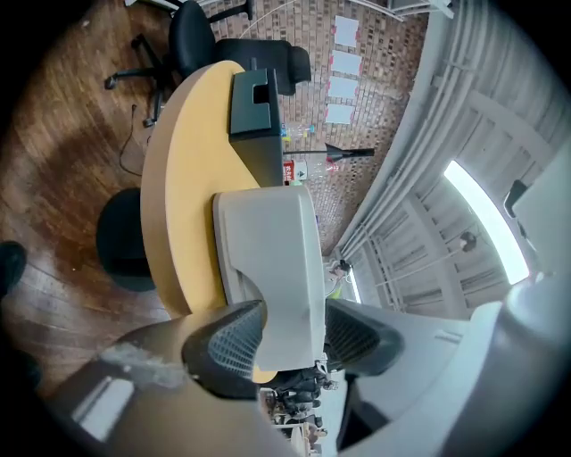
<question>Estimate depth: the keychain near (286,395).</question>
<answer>Not in this picture.</answer>
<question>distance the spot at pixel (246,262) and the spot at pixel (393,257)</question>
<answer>313.0cm.</answer>
